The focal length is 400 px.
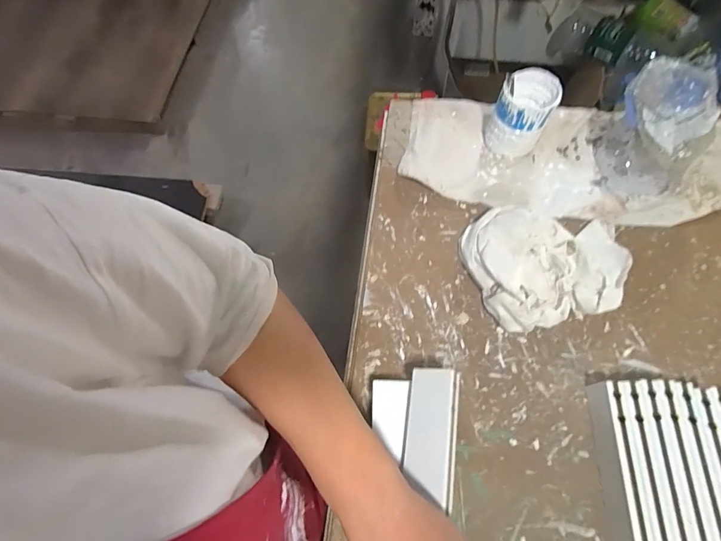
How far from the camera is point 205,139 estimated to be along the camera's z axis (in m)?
1.840

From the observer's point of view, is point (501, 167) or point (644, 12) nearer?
point (501, 167)

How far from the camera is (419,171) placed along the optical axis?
0.506 meters

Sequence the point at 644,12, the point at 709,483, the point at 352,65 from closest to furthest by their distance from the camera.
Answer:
the point at 709,483
the point at 644,12
the point at 352,65

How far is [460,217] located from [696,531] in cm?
36.8

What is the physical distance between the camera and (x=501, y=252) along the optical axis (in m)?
0.428

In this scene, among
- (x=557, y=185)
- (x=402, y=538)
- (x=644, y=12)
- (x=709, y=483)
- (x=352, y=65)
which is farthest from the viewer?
(x=352, y=65)

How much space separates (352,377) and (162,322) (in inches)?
9.52

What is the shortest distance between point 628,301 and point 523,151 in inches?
8.79

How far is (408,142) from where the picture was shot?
549 millimetres

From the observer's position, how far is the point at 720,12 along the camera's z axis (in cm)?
106.9

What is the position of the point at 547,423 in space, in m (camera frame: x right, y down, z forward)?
(0.186, 0.152, 0.399)

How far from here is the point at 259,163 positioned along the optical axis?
5.860 feet

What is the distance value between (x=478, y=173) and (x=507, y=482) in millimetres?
347

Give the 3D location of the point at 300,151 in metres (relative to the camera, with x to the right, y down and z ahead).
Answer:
(-0.267, -0.535, 1.798)

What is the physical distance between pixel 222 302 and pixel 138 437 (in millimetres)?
109

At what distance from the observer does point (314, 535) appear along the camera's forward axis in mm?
303

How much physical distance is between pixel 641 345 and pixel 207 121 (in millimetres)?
1957

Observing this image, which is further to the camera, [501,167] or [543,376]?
[501,167]

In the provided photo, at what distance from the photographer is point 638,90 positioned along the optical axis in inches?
17.59

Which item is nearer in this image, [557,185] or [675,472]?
[675,472]

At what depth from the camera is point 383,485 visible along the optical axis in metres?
0.269

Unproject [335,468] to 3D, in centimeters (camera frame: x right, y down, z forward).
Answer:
(-1.6, 13.3, 27.0)
